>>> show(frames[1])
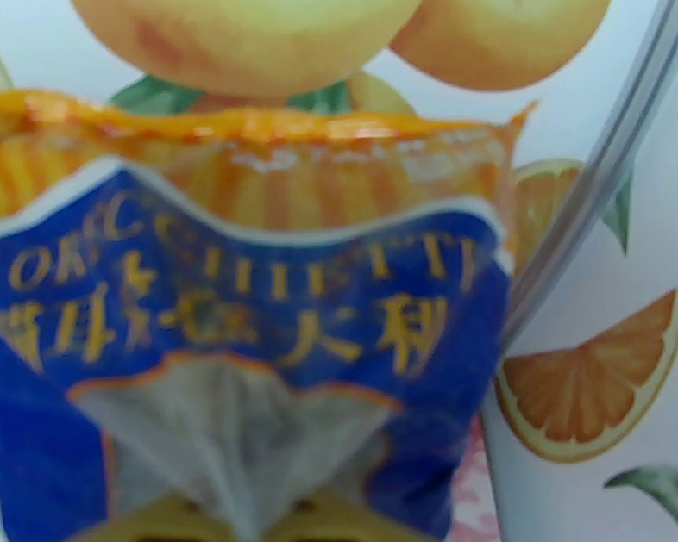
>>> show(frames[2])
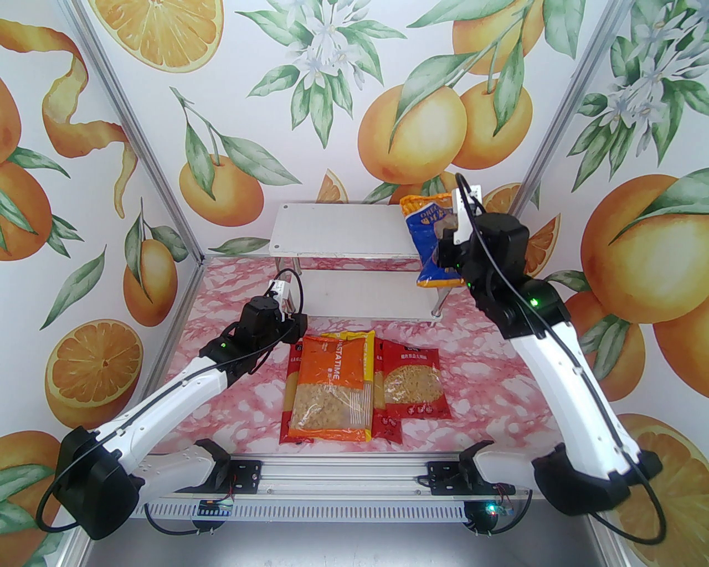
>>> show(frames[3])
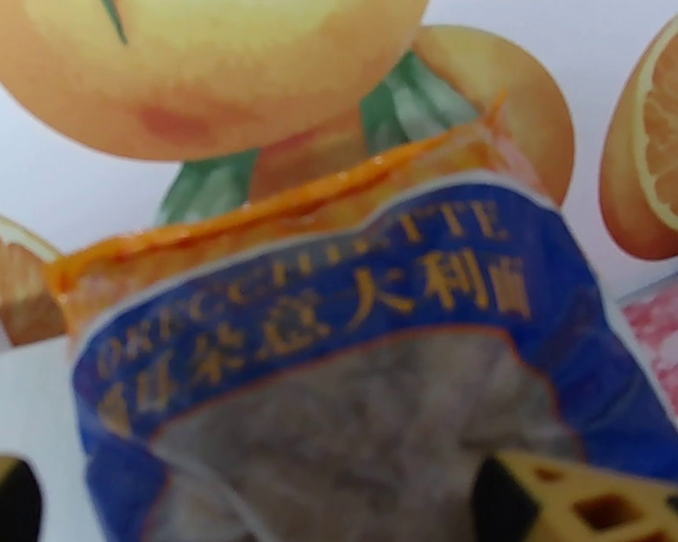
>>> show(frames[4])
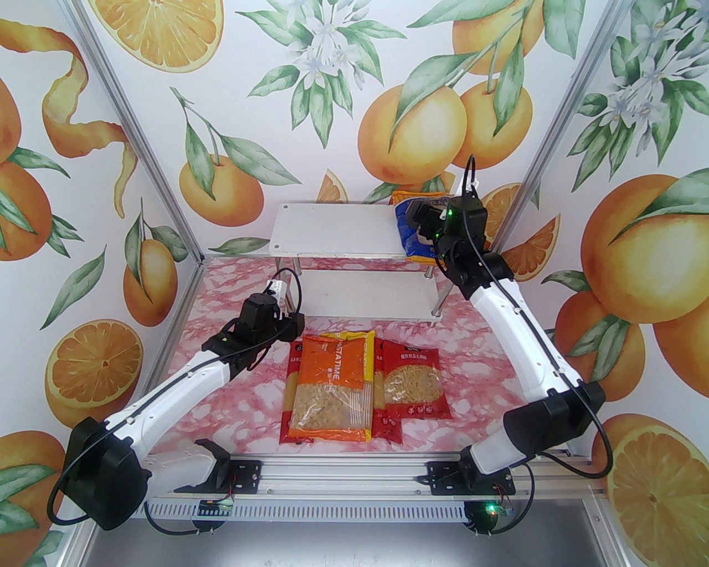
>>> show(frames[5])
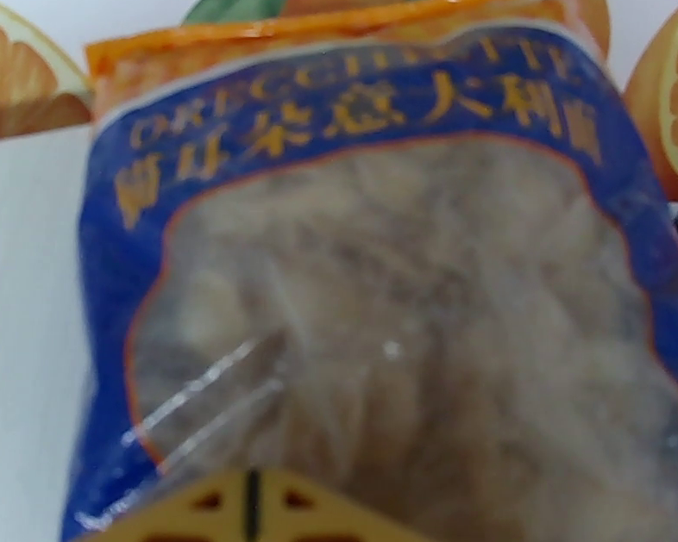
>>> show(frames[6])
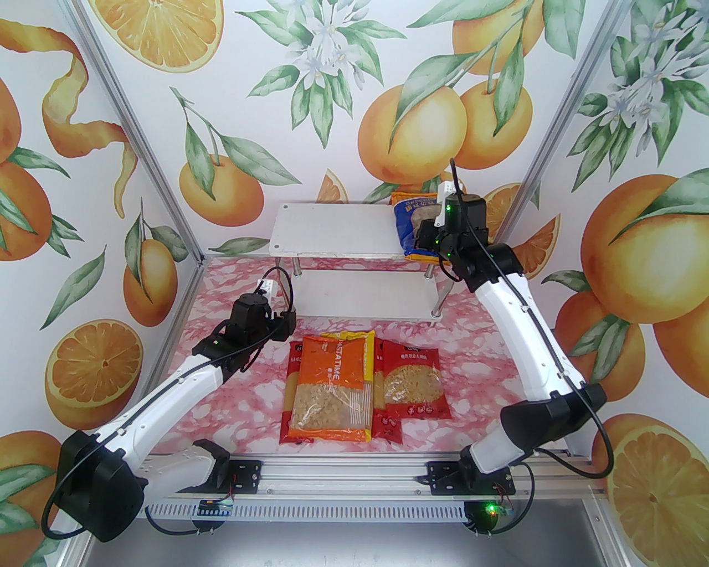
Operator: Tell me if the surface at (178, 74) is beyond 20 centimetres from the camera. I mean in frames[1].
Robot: Yes.
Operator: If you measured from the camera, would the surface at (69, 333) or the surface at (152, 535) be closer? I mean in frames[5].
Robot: surface at (152, 535)
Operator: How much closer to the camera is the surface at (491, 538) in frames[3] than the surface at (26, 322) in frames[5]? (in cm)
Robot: 7.5
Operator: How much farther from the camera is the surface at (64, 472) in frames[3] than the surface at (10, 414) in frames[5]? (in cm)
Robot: 3.7
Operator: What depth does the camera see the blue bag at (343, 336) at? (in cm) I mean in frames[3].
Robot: 12.7
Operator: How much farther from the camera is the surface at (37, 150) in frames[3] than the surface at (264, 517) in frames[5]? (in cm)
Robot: 28.4
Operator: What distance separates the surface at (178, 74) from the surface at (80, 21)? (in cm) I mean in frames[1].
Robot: 10.1
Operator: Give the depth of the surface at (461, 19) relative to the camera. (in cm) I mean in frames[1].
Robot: 45.1
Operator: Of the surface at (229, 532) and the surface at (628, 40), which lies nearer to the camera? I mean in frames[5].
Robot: surface at (229, 532)
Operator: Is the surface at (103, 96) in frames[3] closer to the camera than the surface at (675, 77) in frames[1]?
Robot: Yes.
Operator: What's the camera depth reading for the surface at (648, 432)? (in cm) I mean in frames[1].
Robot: 45.9
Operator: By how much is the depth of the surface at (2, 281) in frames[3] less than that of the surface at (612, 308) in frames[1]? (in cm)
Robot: 11.4
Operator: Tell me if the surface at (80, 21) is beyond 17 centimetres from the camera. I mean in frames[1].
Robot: Yes.
